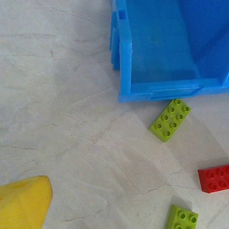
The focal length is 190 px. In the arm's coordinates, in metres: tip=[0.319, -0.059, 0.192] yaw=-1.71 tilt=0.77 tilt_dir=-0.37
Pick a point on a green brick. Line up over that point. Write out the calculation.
Green brick: at (170, 120)
Going straight down, the gripper lands at: (115, 176)
Offset right in the picture ≈ 0.075 m
Offset up in the picture ≈ 0.077 m
Picture right, in the arm's axes = (cos(yaw), sin(yaw)) = (cos(-1.71), sin(-1.71)) = (-0.139, -0.990)
Picture up, in the arm's axes = (-sin(yaw), cos(yaw)) = (0.990, -0.139)
Move = offset right × picture right + offset up × picture up = 0.075 × (-0.139, -0.990) + 0.077 × (0.990, -0.139) = (0.066, -0.085) m
Goal = tip + move = (0.319, -0.059) + (0.066, -0.085) = (0.385, -0.144) m
Distance to move = √(0.066² + (-0.085)²) = 0.108 m
Already lined up (within 0.02 m)? 0.108 ≥ 0.02, so no
